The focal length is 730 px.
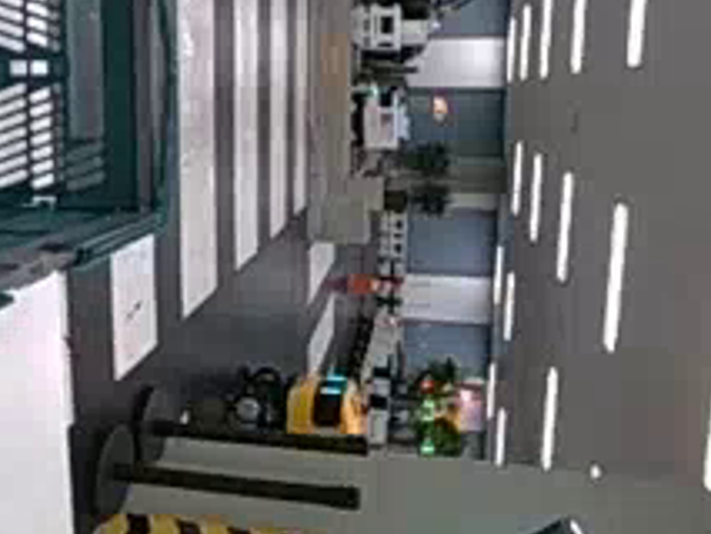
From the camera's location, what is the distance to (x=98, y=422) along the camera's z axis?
2430 mm

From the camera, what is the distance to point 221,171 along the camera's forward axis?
12.291ft

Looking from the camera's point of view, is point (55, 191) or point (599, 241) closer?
point (55, 191)

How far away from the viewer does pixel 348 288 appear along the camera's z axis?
10.070 metres

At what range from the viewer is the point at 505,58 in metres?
12.047

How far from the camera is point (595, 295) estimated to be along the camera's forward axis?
7.158 metres

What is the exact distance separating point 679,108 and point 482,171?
7.295 meters

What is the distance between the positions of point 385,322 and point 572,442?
533.4 centimetres

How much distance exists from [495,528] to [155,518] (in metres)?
1.195

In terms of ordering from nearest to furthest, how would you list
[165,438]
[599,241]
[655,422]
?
[165,438] < [655,422] < [599,241]

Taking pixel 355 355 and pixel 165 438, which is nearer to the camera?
pixel 165 438

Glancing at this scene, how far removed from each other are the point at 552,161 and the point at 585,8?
2275 millimetres

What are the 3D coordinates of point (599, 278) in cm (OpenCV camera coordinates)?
(218.8, 9.1, 700.1)

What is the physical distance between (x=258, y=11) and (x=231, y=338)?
1994 mm

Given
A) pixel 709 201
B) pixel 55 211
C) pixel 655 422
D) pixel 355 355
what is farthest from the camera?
pixel 355 355

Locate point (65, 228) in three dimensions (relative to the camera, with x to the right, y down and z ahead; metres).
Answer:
(-0.159, -0.021, 0.379)

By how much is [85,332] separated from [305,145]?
13.916ft

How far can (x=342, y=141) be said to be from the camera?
7529 mm

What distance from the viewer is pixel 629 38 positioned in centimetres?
618.8

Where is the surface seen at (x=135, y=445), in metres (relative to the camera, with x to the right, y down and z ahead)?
(-0.857, 0.694, 2.766)

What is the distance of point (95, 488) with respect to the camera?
7.859 ft

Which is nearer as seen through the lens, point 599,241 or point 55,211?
point 55,211

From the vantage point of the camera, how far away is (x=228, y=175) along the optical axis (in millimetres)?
3897
